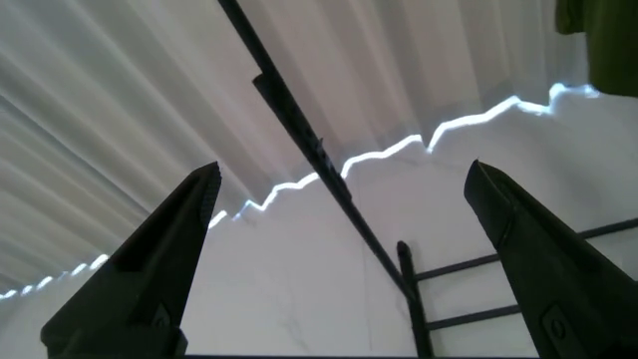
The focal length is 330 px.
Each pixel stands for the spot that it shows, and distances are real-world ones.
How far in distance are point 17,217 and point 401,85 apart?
2.02 m

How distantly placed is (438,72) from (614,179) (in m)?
0.61

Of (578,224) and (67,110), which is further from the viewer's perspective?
(67,110)

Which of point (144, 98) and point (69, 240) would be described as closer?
point (144, 98)

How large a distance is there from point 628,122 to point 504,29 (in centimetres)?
45.9

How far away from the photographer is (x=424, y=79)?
1171mm

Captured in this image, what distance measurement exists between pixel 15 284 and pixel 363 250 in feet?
8.19

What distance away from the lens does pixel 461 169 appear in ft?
3.74

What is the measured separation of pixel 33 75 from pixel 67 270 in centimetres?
143.2

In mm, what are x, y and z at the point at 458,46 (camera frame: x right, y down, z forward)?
(472, -453, 1083)

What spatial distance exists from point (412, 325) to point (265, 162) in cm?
91.5

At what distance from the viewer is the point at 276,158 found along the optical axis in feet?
4.72

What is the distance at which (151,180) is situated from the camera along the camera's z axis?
4.912 feet

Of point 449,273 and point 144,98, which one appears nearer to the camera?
point 449,273

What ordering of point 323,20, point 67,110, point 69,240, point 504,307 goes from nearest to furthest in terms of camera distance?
point 504,307, point 323,20, point 67,110, point 69,240

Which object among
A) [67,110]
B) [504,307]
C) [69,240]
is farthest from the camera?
[69,240]

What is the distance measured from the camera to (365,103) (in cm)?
124.0

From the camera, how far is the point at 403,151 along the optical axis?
1335 millimetres

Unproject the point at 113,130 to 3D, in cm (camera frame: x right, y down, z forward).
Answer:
(-83.2, -20.5, 130.0)

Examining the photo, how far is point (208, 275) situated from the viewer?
142.1cm

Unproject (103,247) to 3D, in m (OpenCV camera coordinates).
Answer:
(-1.257, 0.395, 1.871)

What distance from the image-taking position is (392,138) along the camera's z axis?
1.34 metres

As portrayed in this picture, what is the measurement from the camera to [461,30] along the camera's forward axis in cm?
104.6
